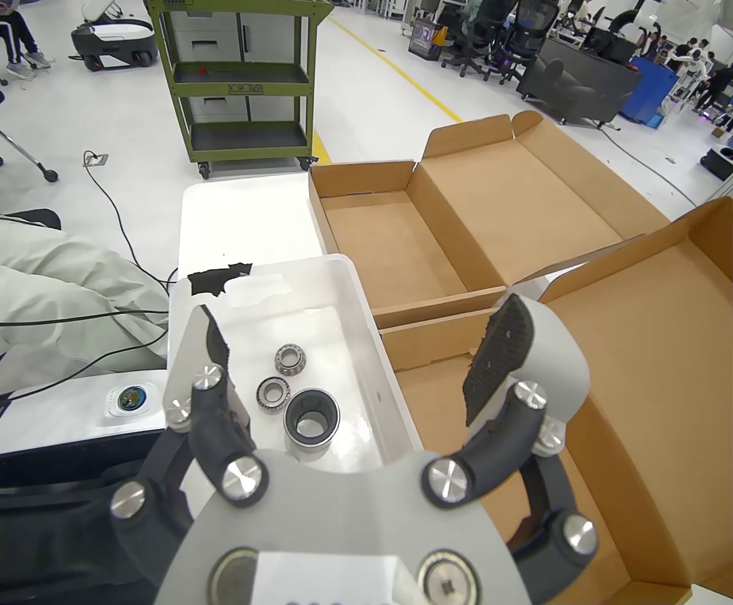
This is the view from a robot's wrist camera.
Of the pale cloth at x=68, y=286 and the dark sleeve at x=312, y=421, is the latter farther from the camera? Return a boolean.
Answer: False
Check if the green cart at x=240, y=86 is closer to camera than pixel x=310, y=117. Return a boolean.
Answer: True
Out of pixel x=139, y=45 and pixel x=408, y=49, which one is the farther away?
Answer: pixel x=408, y=49
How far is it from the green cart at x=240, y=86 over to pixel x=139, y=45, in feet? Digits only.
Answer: 6.8
